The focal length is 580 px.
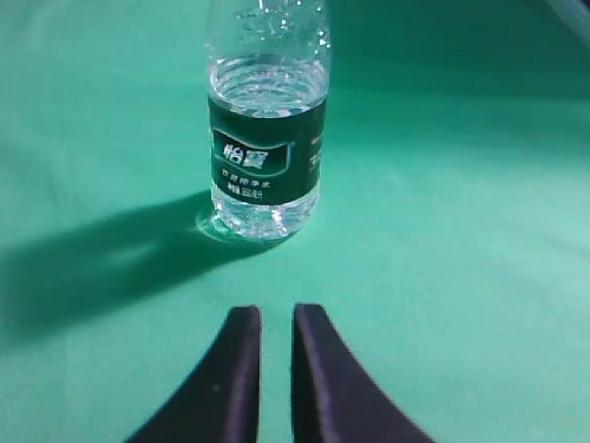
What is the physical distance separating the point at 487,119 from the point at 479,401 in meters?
0.236

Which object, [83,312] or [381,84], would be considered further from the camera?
[381,84]

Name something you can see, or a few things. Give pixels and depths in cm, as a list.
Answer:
- bottle (267, 98): 26.0 cm

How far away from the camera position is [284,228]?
1.044 feet

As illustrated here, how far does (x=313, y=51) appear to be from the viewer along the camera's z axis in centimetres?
25.8

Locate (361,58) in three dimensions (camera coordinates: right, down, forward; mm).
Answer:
(57, -139, 495)

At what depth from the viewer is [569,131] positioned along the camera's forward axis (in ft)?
1.373

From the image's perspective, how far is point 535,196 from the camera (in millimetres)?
362

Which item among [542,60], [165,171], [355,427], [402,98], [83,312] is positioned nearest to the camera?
[355,427]

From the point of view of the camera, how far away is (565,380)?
0.265 metres

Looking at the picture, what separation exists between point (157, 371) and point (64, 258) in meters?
0.090

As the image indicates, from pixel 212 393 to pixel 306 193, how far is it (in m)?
0.228

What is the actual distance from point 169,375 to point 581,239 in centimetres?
23.6

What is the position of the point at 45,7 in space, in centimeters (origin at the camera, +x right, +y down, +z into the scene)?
(-23.9, -20.4, 54.1)

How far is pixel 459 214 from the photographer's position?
0.346 m

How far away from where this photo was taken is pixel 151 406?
245mm

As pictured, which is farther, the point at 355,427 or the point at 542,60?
the point at 542,60

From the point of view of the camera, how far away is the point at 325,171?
371 mm
